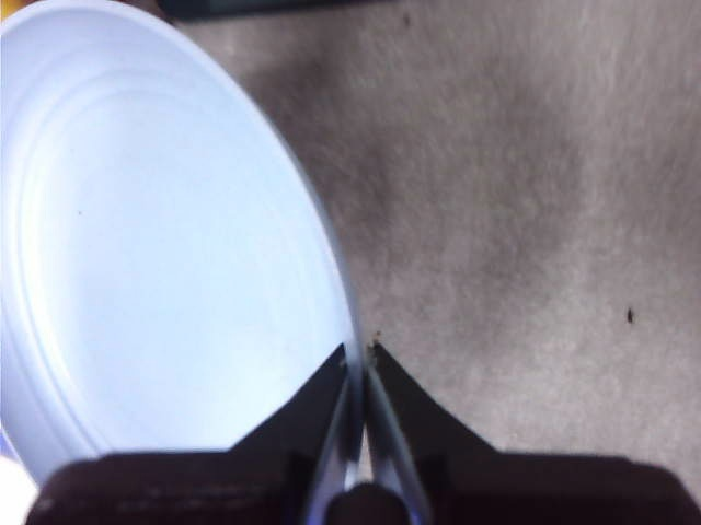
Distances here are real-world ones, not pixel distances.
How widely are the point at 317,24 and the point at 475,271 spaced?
0.158 meters

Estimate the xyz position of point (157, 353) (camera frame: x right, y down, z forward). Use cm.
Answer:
(-7.7, 3.6, 18.9)

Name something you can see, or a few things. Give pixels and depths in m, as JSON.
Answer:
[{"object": "plate", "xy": [154, 252], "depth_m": 0.179}]

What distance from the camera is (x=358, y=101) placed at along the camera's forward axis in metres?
0.256

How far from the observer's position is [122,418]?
0.203 m

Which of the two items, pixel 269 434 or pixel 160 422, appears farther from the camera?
pixel 160 422

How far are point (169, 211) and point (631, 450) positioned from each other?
7.90 inches

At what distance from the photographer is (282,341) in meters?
0.160

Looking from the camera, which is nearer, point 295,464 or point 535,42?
point 295,464

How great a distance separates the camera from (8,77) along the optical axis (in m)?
0.165

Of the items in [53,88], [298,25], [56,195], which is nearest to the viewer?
[53,88]

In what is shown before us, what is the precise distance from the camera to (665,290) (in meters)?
0.196

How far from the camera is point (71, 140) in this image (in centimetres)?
17.8

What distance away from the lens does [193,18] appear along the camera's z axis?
300mm

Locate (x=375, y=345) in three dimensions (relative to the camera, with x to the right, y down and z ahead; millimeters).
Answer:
(4, 22, 128)

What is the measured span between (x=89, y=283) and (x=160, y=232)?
4.6 centimetres

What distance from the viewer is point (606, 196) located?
0.205 metres

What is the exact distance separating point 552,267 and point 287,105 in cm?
16.4
